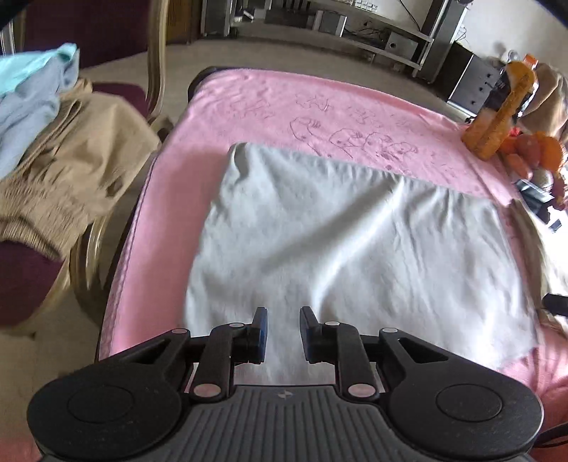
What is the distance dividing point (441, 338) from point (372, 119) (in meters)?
0.377

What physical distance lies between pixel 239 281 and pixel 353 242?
0.382ft

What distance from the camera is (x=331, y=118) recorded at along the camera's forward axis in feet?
1.255

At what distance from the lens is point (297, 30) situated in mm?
1531

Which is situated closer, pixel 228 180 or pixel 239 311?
pixel 239 311

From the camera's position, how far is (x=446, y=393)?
52mm

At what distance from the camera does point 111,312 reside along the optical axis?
178 mm

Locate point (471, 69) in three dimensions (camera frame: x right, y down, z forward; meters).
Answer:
(1.548, -1.521, 1.385)

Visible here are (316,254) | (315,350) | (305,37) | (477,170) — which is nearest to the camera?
(315,350)

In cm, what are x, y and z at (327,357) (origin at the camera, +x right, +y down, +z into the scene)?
(1.7, 4.2, 10.0)

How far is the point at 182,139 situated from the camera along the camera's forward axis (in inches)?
11.67

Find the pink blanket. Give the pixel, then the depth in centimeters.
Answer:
(269, 103), 37.5 centimeters

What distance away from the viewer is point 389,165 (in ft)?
1.125

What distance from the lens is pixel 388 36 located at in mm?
1543

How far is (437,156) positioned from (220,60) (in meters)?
1.548

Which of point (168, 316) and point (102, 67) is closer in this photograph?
point (168, 316)

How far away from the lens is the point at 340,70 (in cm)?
152.2

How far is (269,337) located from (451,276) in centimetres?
21.1

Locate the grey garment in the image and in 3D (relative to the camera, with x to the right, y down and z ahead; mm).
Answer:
(355, 248), at (66, -3, 248)
